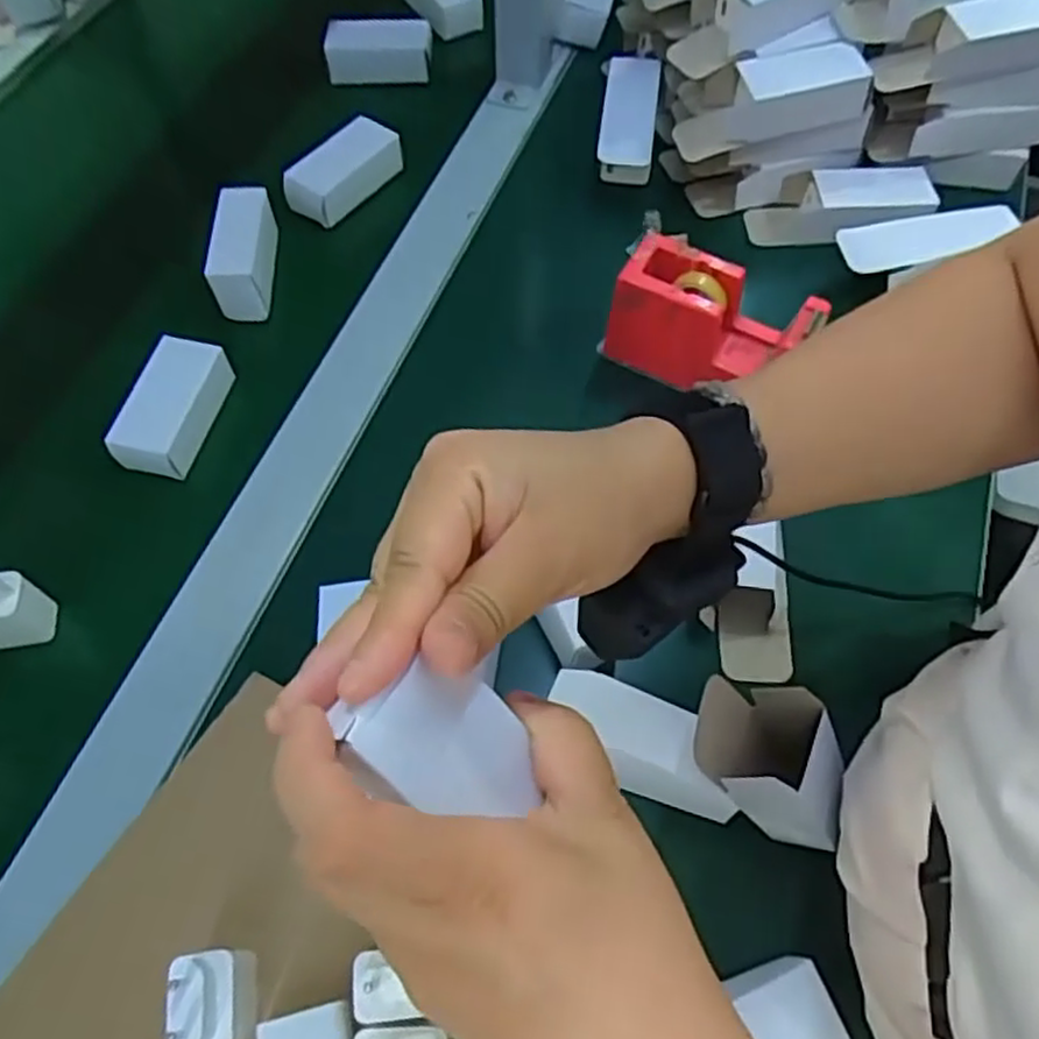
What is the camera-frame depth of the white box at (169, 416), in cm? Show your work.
Edge pixels: (203, 342), (137, 471)
Real size across the line of sight ~ 9.7 cm
Apparent size = sqrt((203 - 137)**2 + (471 - 342)**2) = 145 px
Focal length ~ 810 px
Distance = focal length * real size / apparent size = 810 * 9.7 / 145 = 54.2 cm
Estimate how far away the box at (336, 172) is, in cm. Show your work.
Edge pixels: (293, 211), (395, 131)
Real size across the line of sight ~ 10.3 cm
Apparent size = sqrt((395 - 293)**2 + (211 - 131)**2) = 130 px
Distance = focal length * real size / apparent size = 810 * 10.3 / 130 = 64.2 cm
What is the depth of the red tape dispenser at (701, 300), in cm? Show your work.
Edge pixels: (637, 246), (823, 326)
Real size across the line of sight ~ 13.5 cm
Apparent size = sqrt((823 - 637)**2 + (326 - 246)**2) = 202 px
Distance = focal length * real size / apparent size = 810 * 13.5 / 202 = 54.1 cm
